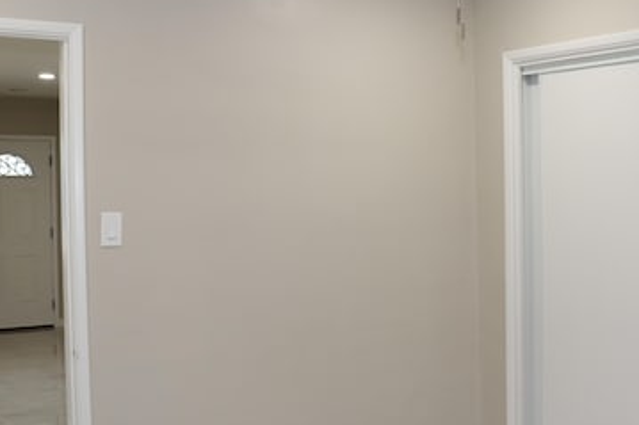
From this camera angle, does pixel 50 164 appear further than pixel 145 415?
Yes

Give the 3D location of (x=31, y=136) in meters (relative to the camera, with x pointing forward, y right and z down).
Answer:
(10.21, -3.08, -0.82)

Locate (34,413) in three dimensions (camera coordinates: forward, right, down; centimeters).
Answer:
(651, -194, 138)

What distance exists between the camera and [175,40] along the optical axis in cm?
364

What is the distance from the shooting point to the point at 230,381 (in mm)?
3771

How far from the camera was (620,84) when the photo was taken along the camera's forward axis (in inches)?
145

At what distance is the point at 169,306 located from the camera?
364 cm

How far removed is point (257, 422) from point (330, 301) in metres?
0.59

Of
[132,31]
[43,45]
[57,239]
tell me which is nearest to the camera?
[132,31]

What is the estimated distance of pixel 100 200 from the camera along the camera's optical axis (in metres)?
3.49

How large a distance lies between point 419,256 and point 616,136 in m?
1.06

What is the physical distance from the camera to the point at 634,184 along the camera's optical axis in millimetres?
3628

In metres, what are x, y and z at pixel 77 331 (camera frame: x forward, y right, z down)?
(3.47, -0.88, 0.44)

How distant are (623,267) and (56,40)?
239 centimetres

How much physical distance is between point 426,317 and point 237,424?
1009mm

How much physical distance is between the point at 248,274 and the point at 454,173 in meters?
1.15

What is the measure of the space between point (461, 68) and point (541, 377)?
4.92 ft

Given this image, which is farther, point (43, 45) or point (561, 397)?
point (43, 45)

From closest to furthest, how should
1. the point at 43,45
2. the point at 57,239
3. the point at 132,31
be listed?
1. the point at 132,31
2. the point at 43,45
3. the point at 57,239

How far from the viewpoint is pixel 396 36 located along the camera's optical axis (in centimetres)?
415

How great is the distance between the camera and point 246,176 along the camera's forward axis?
3796 millimetres

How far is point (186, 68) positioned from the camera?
3664 mm

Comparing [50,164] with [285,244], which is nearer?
[285,244]
